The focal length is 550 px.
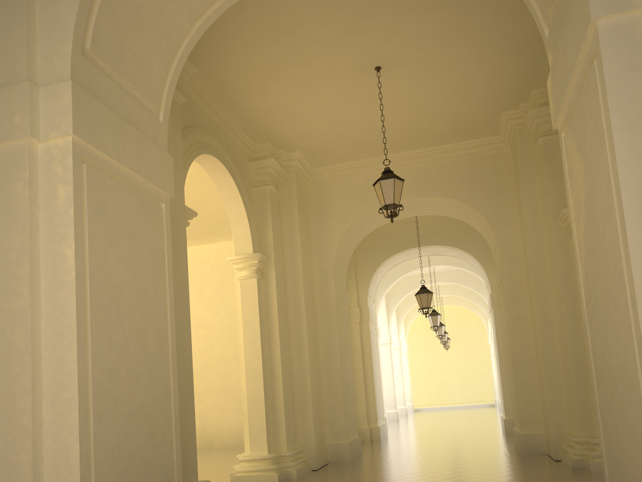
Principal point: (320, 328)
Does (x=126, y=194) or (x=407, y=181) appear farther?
(x=407, y=181)

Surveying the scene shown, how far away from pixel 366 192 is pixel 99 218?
28.6ft

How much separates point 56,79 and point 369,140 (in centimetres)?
795

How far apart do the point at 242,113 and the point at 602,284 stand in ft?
25.7

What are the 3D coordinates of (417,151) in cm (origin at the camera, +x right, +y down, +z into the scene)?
(210, -384, 1190)

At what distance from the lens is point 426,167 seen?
12022 mm

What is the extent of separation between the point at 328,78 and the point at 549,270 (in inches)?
207

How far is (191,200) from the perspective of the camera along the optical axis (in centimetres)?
1417

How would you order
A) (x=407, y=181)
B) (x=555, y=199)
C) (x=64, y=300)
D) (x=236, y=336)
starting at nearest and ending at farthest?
(x=64, y=300) → (x=555, y=199) → (x=407, y=181) → (x=236, y=336)

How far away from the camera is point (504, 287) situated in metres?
11.4

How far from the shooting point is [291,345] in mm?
11228

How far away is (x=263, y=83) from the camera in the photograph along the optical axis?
29.3 ft

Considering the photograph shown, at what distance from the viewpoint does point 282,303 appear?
1106cm

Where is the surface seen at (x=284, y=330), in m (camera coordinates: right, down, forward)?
(-0.74, 0.03, 11.01)

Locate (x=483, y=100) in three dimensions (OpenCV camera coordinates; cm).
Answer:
(296, -416, 1003)

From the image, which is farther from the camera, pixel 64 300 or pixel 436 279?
pixel 436 279

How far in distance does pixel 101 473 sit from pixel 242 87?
23.2 ft

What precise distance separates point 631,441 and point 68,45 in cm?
486

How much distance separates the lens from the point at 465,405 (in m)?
32.5

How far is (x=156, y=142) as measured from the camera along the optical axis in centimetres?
530

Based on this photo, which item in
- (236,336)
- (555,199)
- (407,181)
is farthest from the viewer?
(236,336)

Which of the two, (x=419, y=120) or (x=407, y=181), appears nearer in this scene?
(x=419, y=120)

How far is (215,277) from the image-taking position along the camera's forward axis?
1806cm
